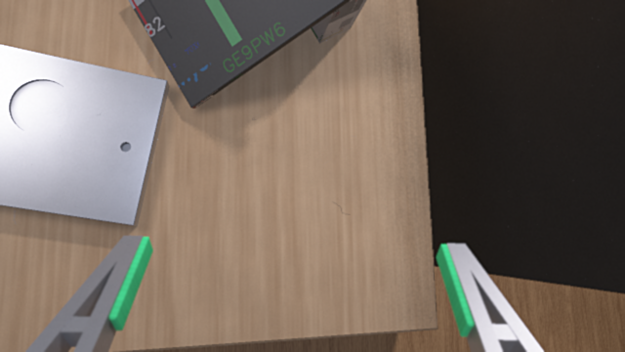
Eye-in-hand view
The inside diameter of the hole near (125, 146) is 0.7 centimetres.
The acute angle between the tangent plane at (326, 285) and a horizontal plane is 0°.
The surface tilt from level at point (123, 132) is 0°.
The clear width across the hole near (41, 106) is 4.0 centimetres.
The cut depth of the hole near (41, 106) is 0.3 centimetres.
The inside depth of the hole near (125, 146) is 0.6 centimetres.
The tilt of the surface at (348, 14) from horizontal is 90°.
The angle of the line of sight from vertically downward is 14°.
